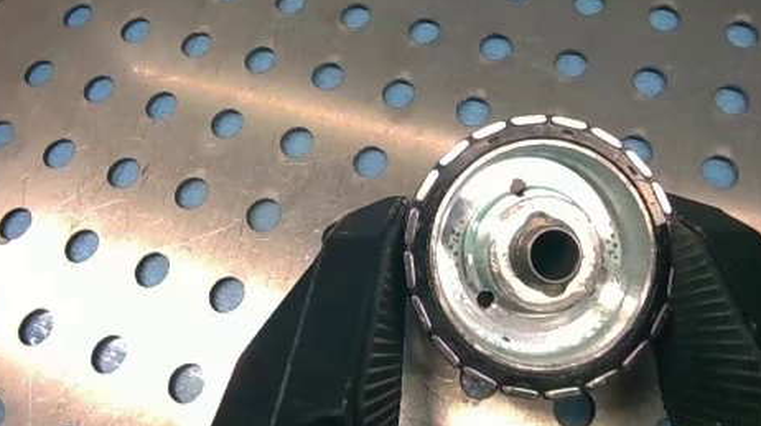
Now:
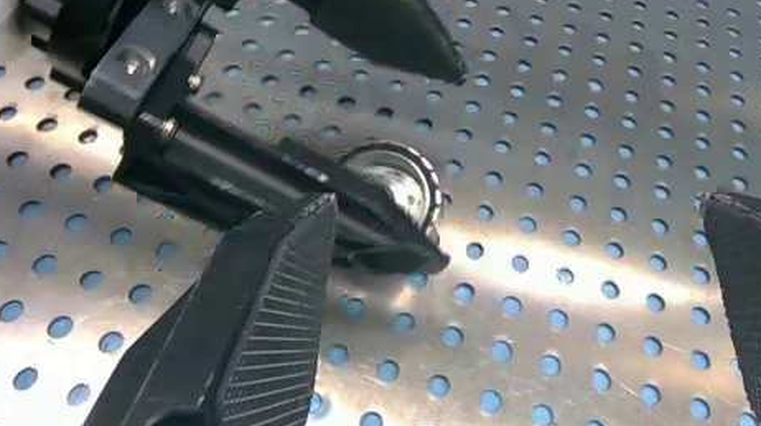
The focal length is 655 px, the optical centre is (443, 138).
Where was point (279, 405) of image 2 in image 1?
on the gripper
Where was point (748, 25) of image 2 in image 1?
out of view
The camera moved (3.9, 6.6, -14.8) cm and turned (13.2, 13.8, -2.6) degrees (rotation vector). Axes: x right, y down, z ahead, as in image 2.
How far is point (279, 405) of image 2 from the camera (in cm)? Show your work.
In image 1: it moves with the camera, so can't triangulate
Estimated depth ~ 7.5 cm
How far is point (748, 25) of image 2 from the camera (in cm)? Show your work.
In image 1: out of view, so can't triangulate
Estimated depth ~ 36.8 cm
